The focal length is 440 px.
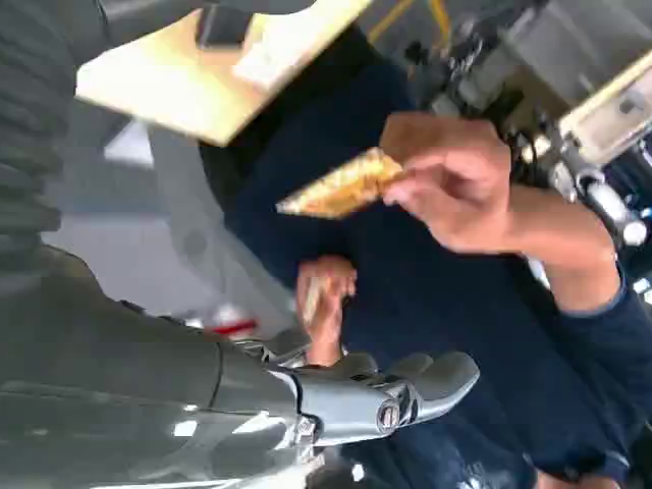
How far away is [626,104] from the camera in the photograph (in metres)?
2.45

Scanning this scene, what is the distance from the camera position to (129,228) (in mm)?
2119

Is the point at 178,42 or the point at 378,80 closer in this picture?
the point at 178,42

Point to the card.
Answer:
[339,186]

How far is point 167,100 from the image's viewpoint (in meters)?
0.50

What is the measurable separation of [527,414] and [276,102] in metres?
0.55

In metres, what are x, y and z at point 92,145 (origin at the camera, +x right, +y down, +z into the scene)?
(-0.814, -0.348, 1.603)

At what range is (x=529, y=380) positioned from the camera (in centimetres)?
55.2

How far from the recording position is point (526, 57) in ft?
8.59

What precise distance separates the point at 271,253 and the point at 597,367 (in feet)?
1.58

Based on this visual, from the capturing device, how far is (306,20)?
20.21 inches

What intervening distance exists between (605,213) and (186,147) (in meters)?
1.67

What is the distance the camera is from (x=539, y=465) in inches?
22.16

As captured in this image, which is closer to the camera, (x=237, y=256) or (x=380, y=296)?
(x=380, y=296)

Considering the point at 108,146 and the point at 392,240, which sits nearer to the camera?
the point at 392,240

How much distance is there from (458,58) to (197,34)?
8.224 feet

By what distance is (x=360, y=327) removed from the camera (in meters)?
0.62

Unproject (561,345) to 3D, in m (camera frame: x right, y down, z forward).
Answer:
(0.310, 0.133, 0.554)
